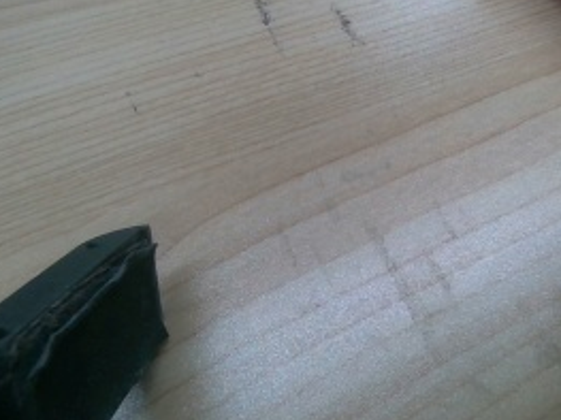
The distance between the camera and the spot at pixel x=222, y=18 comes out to 14.2 centimetres.
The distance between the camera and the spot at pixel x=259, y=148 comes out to 11.9 centimetres.
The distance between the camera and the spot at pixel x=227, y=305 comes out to 10.2 centimetres.
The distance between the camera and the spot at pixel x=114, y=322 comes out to 7.5 centimetres.
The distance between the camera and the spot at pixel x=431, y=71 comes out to 12.4 centimetres.
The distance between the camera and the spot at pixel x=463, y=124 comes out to 11.6 centimetres.
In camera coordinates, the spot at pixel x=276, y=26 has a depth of 13.8 centimetres.
